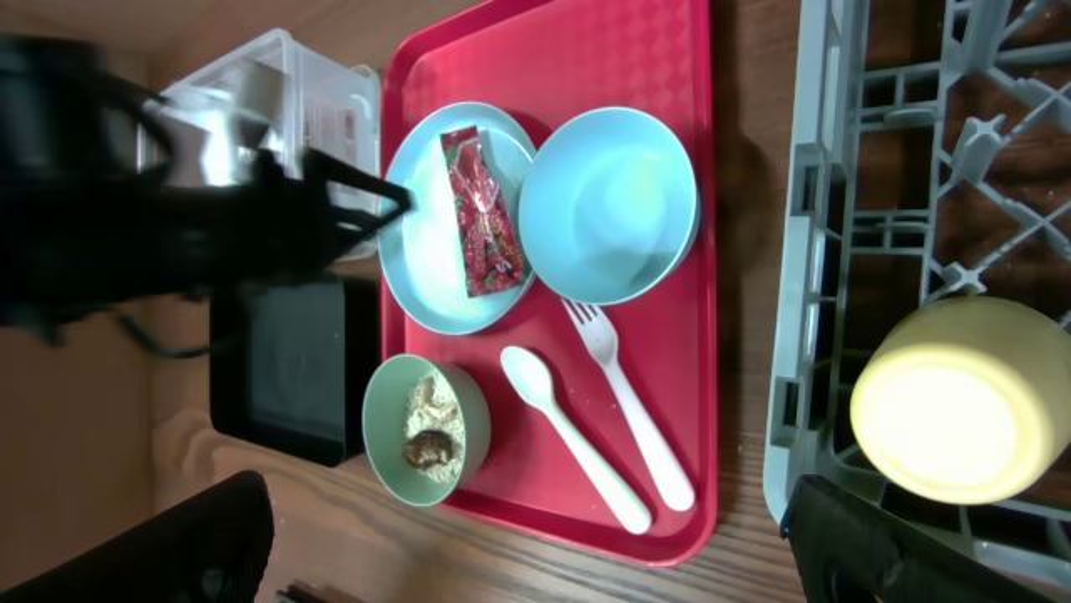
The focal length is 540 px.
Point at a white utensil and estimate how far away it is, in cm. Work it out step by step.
Location: (522, 365)
Endpoints: (509, 347), (642, 534)
Apparent size = √((642 − 509)² + (534 − 347)²) = 229 px
Real size ≈ 15.8 cm
Depth = focal length × real size / apparent size = 540 × 15.8 / 229 = 37.3 cm
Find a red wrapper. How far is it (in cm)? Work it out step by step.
Location: (492, 257)
Endpoints: (469, 128), (498, 290)
Apparent size = √((498 − 469)² + (290 − 128)²) = 165 px
Real size ≈ 13.2 cm
Depth = focal length × real size / apparent size = 540 × 13.2 / 165 = 43.2 cm
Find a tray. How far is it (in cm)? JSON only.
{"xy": [553, 59], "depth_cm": 40.4}
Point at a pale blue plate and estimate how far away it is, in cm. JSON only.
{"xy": [419, 240], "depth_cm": 48.3}
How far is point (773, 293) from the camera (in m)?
0.315
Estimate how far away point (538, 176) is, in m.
0.359
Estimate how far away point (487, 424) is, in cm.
42.8
